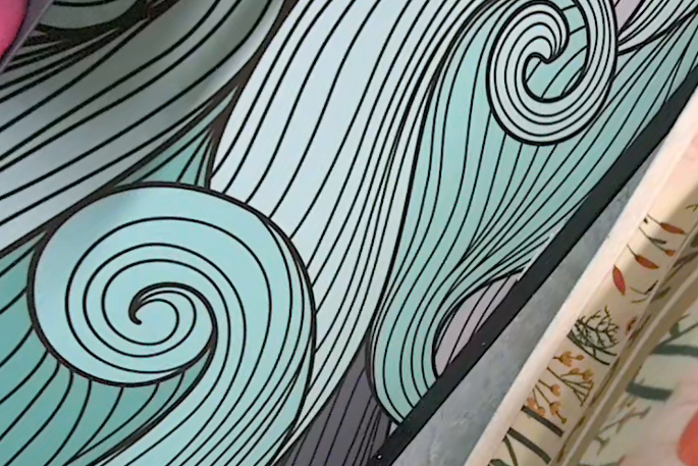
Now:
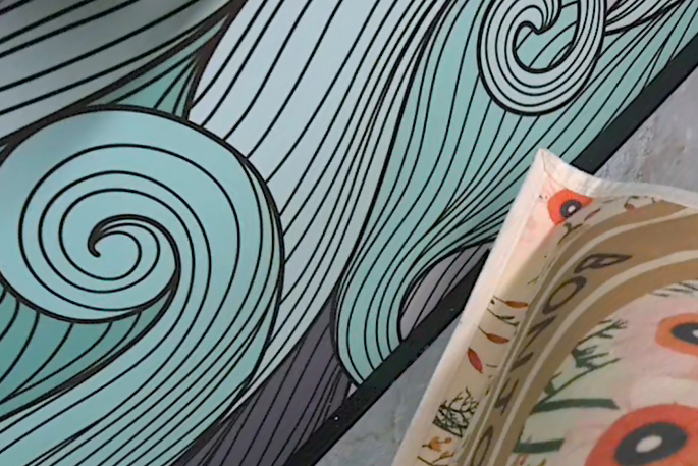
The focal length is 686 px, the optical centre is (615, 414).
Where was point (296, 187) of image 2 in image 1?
[319, 239]
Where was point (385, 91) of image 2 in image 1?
[398, 138]
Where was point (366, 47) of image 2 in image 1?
[375, 98]
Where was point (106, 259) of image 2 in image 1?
[147, 326]
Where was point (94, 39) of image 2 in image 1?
[114, 125]
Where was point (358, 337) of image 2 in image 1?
[394, 376]
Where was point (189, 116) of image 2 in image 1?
[210, 185]
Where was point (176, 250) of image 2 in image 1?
[212, 311]
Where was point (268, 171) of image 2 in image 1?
[291, 228]
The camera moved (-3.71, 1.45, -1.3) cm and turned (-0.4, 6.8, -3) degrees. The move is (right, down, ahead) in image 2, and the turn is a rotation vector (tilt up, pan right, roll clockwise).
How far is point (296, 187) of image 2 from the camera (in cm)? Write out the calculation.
In image 1: (319, 239)
Lens distortion: small, but non-square pixels can throw off triangulation
Depth by eye ~ 43.9 cm
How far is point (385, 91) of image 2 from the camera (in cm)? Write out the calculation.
In image 1: (398, 138)
Lens distortion: small, but non-square pixels can throw off triangulation
Depth by eye ~ 43.9 cm
